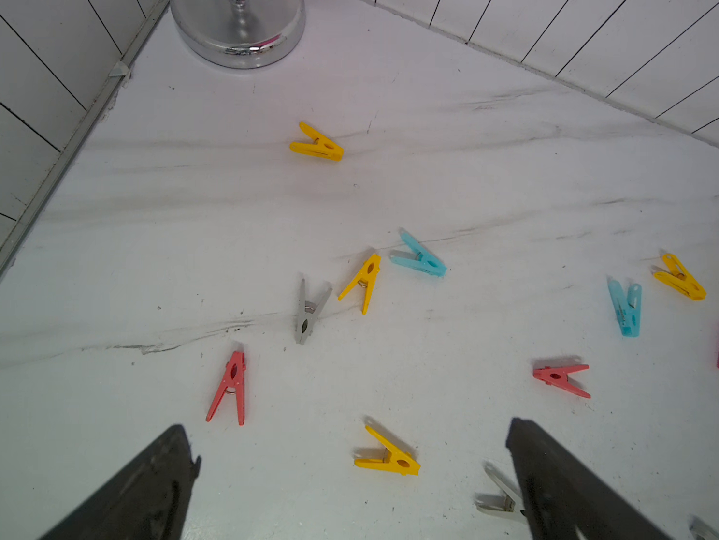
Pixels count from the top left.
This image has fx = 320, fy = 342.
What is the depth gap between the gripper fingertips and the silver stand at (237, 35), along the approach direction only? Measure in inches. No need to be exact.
~14 inches
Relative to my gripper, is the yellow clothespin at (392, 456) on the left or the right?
Right
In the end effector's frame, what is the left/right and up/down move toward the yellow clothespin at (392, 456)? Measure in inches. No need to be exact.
2 inches to the right / 7 inches down
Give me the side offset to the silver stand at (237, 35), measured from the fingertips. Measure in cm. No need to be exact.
11 centimetres to the left
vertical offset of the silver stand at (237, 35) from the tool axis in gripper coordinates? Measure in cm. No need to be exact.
12 centimetres up
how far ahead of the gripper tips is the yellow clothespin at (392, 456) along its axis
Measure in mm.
~112 millimetres
